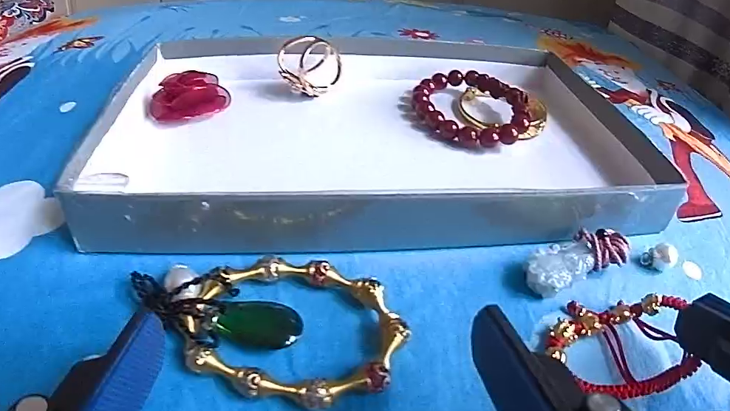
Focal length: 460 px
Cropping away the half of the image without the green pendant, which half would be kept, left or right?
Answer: left
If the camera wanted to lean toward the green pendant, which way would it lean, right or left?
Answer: left
